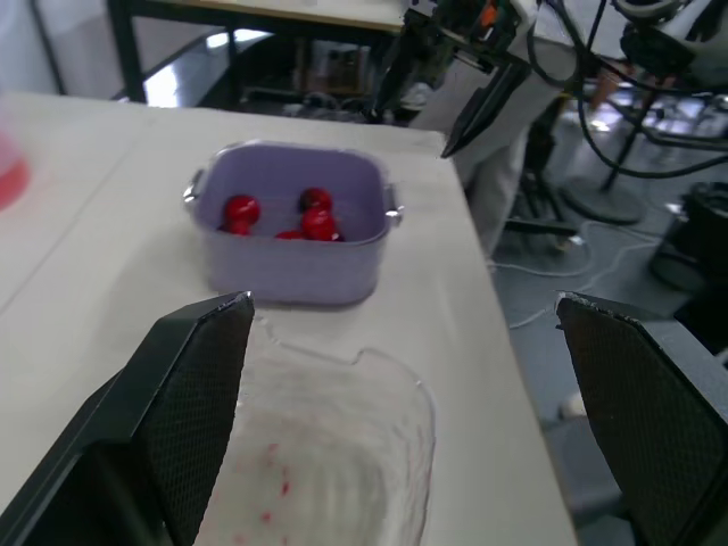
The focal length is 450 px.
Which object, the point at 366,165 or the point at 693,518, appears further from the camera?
the point at 366,165

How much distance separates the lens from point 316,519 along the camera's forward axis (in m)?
0.237

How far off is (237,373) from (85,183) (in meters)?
0.466

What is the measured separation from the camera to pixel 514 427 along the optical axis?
0.973 ft

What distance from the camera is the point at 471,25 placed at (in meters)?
0.316

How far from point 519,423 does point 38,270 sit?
0.387 m

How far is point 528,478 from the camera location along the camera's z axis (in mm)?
269

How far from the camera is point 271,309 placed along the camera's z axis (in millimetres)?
348

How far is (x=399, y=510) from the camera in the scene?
9.68 inches

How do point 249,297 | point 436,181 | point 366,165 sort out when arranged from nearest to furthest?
point 249,297 → point 366,165 → point 436,181

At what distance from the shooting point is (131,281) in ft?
1.178

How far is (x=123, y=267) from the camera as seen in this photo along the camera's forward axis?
14.59 inches

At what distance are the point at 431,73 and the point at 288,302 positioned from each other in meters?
0.209

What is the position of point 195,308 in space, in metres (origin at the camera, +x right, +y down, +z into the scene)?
(-0.032, 0.007, 0.082)

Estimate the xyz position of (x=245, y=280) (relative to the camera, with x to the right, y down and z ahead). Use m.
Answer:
(-0.091, 0.005, 0.336)

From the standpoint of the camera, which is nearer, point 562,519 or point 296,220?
point 562,519

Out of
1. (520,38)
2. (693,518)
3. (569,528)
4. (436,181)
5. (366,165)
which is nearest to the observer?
(693,518)

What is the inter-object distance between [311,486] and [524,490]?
12.6cm

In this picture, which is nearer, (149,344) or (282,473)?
(149,344)

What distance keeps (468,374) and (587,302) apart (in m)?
0.248

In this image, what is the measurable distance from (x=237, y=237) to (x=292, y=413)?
12.5 centimetres

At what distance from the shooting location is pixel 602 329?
8.2cm

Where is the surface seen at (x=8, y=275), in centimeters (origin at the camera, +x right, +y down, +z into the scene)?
(-28.4, 0.2, 35.1)
